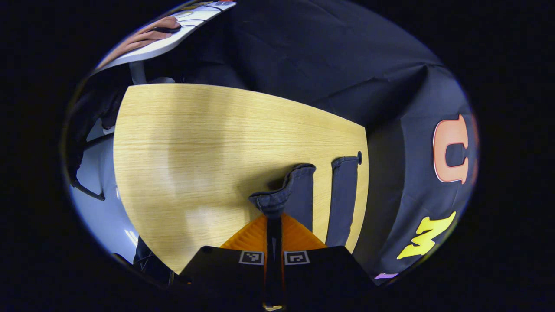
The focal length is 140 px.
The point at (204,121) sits 16.0 cm from the camera.
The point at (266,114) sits 22.2 cm from the camera.
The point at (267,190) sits 21.7 cm from the camera.
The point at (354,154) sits 44.3 cm from the camera.
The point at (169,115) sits 12.9 cm from the camera.
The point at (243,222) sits 18.7 cm from the camera.
